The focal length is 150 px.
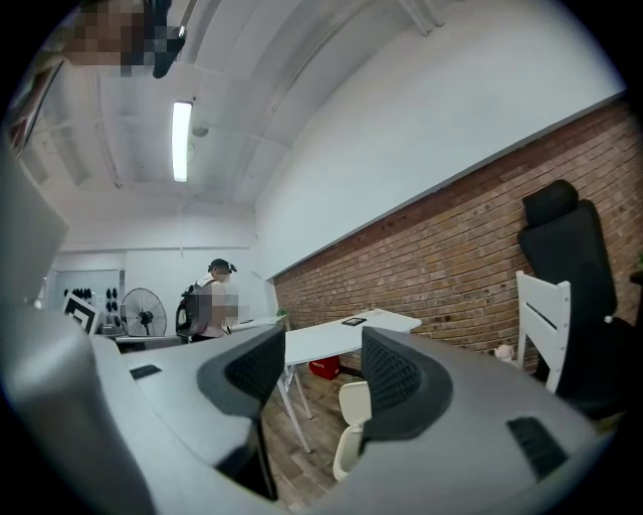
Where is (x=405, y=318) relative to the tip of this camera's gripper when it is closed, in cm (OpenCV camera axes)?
(45.7, 29.9, 62.3)

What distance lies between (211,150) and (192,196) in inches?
48.87

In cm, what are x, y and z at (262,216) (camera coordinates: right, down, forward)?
(-116.5, -72.0, 274.3)

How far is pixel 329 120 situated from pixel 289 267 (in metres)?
1.890

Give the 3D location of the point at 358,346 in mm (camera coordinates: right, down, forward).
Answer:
(152, 401, 585)

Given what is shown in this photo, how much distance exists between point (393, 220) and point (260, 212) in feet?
8.421

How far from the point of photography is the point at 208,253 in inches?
90.72

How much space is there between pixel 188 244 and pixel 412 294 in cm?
323.4

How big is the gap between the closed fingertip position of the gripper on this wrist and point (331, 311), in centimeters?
163.5

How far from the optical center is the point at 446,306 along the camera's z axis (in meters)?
0.796

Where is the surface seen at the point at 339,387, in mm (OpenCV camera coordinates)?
(158, 1329, 1205)

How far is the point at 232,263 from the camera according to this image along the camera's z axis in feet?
8.311

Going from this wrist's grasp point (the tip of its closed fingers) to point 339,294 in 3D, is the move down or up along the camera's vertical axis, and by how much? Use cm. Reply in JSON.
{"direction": "down", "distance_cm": 36.4}

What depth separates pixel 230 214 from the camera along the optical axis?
9.076 ft

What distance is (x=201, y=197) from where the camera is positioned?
95.62 inches

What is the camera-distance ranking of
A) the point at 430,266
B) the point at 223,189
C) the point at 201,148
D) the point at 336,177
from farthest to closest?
the point at 223,189
the point at 201,148
the point at 336,177
the point at 430,266

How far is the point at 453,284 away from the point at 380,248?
1.947 ft

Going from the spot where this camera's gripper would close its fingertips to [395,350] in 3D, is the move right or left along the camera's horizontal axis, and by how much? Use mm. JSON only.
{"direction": "right", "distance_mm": 40}

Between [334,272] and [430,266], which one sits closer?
[430,266]

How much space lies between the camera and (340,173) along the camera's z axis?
4.190 ft

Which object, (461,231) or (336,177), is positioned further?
(336,177)

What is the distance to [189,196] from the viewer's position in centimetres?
228.8

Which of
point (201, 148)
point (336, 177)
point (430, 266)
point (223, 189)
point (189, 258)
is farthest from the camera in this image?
point (223, 189)

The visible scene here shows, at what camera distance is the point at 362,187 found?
1120mm

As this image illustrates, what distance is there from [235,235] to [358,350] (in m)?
2.828

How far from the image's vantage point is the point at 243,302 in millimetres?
2429

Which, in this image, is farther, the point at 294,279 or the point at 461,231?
the point at 294,279
